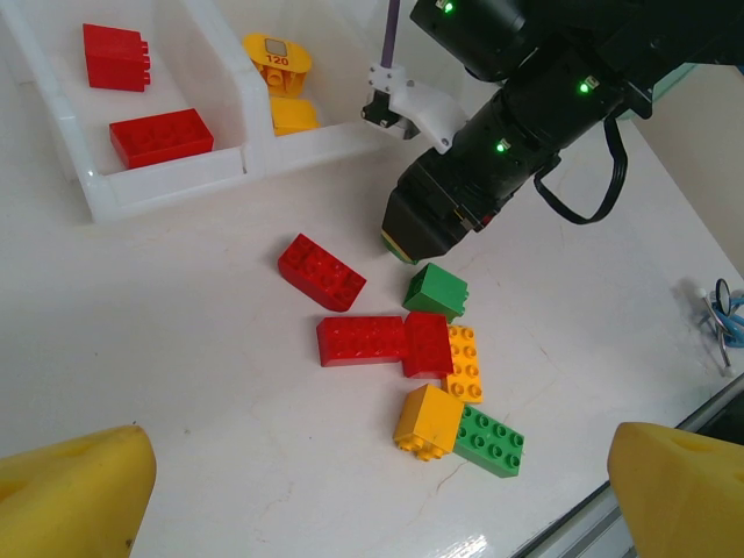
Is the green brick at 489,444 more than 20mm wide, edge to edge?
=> Yep
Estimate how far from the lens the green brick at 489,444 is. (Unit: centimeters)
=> 33cm
